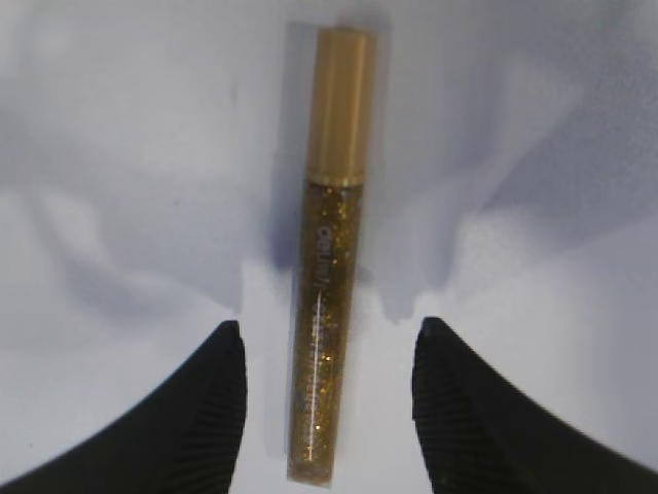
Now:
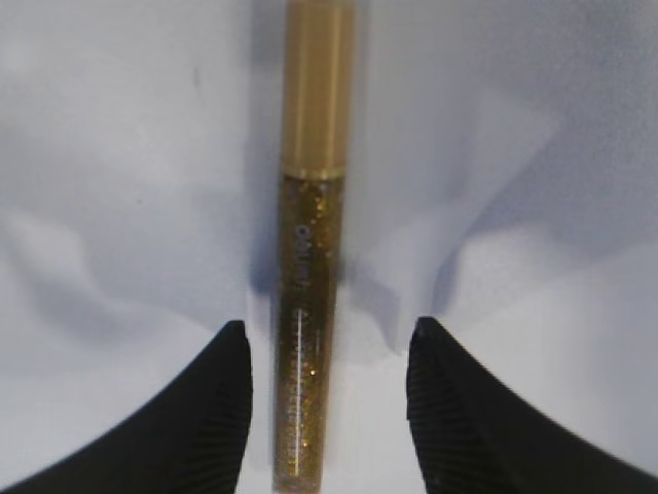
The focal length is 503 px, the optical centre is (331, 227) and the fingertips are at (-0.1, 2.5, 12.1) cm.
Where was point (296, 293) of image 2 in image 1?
[317, 289]
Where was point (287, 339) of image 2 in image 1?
[306, 330]
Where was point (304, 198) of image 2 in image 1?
[327, 202]
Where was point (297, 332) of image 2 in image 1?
[316, 325]
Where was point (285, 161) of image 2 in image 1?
[310, 169]
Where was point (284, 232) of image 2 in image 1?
[307, 232]
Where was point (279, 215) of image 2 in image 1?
[303, 216]
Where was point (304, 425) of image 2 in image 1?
[319, 412]
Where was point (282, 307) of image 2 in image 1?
[302, 299]
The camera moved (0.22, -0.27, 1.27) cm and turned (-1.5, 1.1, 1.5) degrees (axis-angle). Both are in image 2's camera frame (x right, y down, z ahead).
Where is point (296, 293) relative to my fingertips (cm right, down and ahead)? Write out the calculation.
Same point in image 1: (317, 289)
Lens distortion: small
Corrected for the turn = (317, 289) rotated by (1.5, -1.1, -1.5) degrees = (309, 276)
Parallax in y = 276 - 293 = -17 px
Pixels from centre = 276 - 227 = 49 px
Depth = (focal length · move down - pixels from centre · move ahead) / parallax = (503 · (-0.27) - 49 · 1.27) / (-17) = (-135.81 - 62.23) / (-17) = -198.04 / (-17) = 11.6 cm
Right of the camera = (x - centre x) · depth / focal length = (296 - 331) · 11.6 / 503 = -0.8 cm
Down from the camera = (y - centre y) · depth / focal length = (293 - 227) · 11.6 / 503 = 1.5 cm
Offset = (right, down, depth) - fingertips = (-0.8, 1.5, 11.6) - (-0.1, 2.5, 12.1) = (-0.7, -1.0, -0.5) cm
Between the fingers? maybe
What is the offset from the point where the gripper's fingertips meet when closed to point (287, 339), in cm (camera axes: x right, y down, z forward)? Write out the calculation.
Same point in image 1: (306, 330)
Lens distortion: small
Corrected for the turn = (306, 330) rotated by (1.5, -1.1, -1.5) degrees = (299, 317)
Parallax in y = 317 - 339 = -22 px
Pixels from centre = 317 - 227 = 90 px
Depth = (focal length · move down - pixels from centre · move ahead) / parallax = (503 · (-0.27) - 90 · 1.27) / (-22) = (-135.81 - 114.3) / (-22) = -250.11 / (-22) = 11.4 cm
Right of the camera = (x - centre x) · depth / focal length = (287 - 331) · 11.4 / 503 = -1.0 cm
Down from the camera = (y - centre y) · depth / focal length = (339 - 227) · 11.4 / 503 = 2.5 cm
Offset = (right, down, depth) - fingertips = (-1.0, 2.5, 11.4) - (-0.1, 2.5, 12.1) = (-0.9, 0.0, -0.7) cm
Between the fingers? yes
